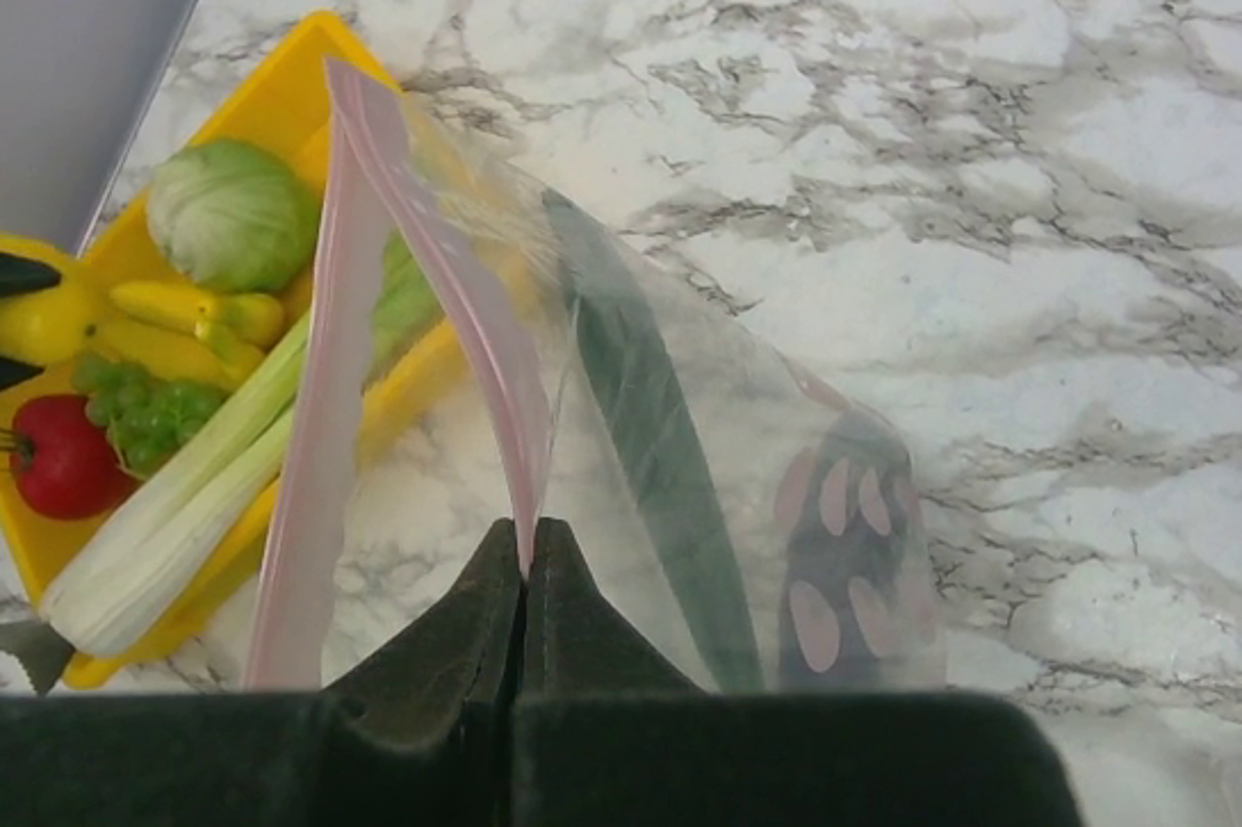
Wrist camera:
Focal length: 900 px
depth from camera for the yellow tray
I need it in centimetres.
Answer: Its depth is about 58.0 centimeters.
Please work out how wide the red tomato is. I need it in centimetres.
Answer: About 6.1 centimeters.
